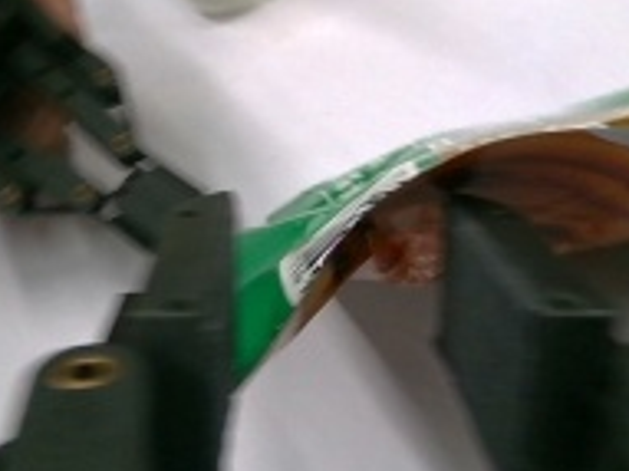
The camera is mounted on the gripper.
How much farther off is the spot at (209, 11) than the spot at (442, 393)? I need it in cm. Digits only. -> 15.5
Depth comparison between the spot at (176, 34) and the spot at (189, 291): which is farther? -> spot at (176, 34)
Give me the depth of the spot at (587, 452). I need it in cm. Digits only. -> 7.8
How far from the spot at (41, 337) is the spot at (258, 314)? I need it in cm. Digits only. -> 17.4
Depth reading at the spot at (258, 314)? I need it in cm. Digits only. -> 9.4
